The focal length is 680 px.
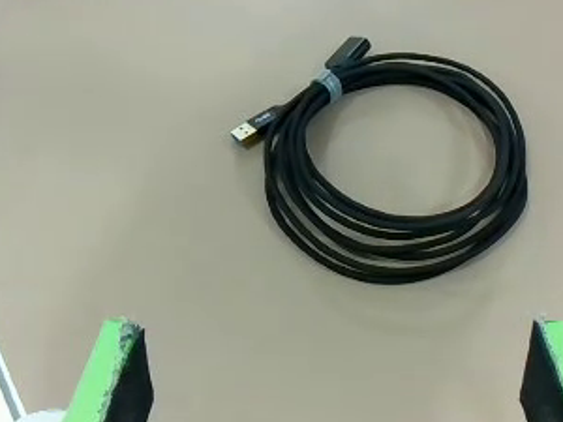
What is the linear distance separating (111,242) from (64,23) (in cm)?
18.9

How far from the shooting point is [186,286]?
36.5 centimetres

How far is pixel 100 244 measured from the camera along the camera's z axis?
0.379 meters

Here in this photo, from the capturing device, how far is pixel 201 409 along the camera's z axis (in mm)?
332

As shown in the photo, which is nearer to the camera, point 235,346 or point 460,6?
point 235,346

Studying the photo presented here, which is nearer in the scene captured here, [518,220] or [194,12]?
[518,220]

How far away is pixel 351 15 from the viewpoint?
458 millimetres

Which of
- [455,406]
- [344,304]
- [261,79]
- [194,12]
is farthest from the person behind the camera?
[194,12]

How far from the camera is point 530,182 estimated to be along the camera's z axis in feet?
1.273

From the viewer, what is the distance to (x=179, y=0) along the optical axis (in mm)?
471

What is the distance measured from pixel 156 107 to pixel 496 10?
250 mm

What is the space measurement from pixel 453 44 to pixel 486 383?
0.761ft

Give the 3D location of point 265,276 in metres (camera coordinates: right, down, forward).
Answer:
(-0.009, 0.036, 0.366)

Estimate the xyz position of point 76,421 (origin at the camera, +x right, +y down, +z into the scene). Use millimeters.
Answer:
(-34, 34, 104)

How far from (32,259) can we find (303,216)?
15.8 cm

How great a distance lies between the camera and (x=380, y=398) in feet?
1.088

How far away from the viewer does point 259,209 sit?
0.387 meters
